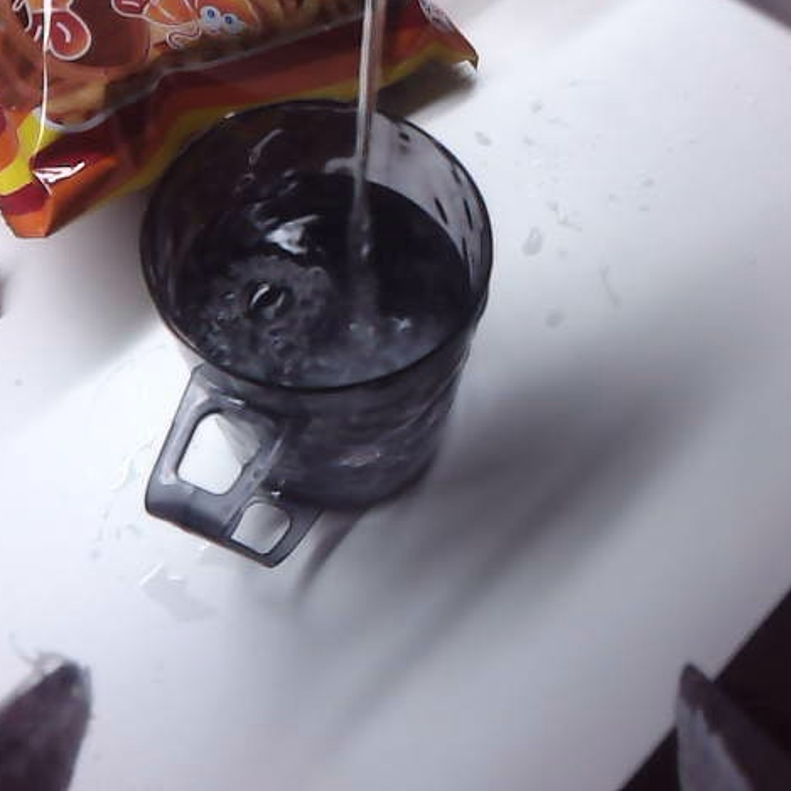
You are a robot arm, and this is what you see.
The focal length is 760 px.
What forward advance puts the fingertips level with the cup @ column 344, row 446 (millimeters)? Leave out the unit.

87

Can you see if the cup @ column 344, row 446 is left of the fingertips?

yes

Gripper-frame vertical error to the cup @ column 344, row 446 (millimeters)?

21 down

